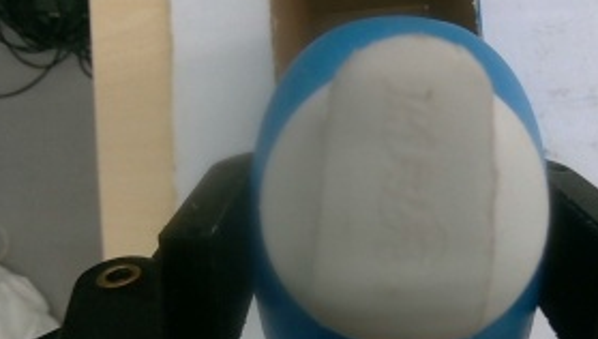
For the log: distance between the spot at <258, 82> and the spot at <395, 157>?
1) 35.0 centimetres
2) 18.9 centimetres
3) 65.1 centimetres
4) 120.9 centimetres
1)
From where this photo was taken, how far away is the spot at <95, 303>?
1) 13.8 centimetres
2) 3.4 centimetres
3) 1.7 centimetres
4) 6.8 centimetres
4)
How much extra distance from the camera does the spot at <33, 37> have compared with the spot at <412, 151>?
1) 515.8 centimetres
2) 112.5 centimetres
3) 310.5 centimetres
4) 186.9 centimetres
2)
